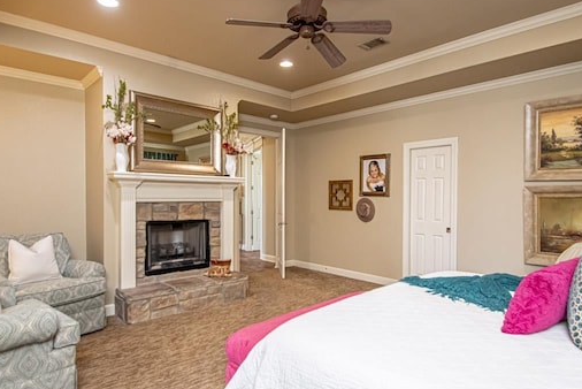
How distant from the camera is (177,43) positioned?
12.4ft

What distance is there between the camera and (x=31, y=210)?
12.6 ft

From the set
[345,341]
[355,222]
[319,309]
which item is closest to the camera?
[345,341]

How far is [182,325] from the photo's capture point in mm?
3462

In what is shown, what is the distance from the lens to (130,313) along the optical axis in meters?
3.47

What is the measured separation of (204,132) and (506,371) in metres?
4.11

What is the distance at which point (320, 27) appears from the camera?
2.81m

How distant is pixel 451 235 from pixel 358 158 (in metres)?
1.84

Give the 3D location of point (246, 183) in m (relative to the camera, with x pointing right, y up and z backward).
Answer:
(-1.11, 0.26, -8.53)

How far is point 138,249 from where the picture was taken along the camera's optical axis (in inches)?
154

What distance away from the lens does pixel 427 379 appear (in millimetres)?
1117

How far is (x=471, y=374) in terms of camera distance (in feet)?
3.75

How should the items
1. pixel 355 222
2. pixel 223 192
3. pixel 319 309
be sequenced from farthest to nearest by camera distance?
pixel 355 222 → pixel 223 192 → pixel 319 309

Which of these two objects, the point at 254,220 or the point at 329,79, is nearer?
the point at 329,79

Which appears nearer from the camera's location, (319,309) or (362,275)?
(319,309)

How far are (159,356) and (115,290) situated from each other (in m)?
1.34

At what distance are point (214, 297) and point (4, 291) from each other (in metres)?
2.09

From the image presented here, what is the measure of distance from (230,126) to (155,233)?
1710 millimetres

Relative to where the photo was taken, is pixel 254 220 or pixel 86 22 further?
pixel 254 220

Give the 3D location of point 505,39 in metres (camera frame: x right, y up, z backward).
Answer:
(2.10, 1.51, -3.52)

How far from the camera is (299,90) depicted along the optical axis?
5459 millimetres

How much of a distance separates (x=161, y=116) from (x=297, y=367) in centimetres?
362

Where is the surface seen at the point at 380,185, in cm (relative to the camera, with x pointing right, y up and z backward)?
(135, 12, -529)
